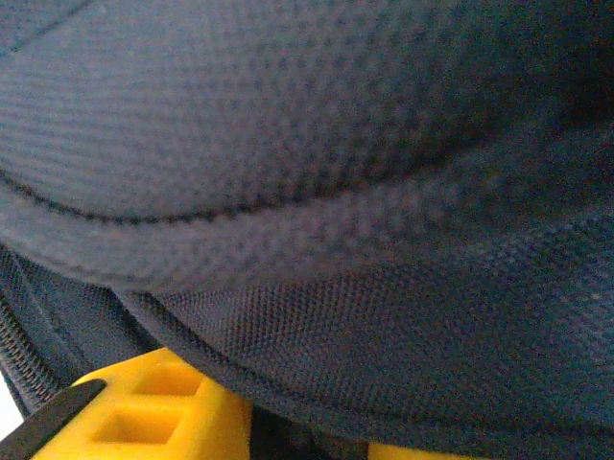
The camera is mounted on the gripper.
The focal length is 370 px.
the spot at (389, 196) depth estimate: 5.1 centimeters
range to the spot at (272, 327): 6.3 centimeters
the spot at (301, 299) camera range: 6.1 centimeters
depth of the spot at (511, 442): 5.0 centimeters
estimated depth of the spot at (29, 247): 6.1 centimeters
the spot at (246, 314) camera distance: 6.3 centimeters
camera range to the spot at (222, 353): 6.5 centimeters
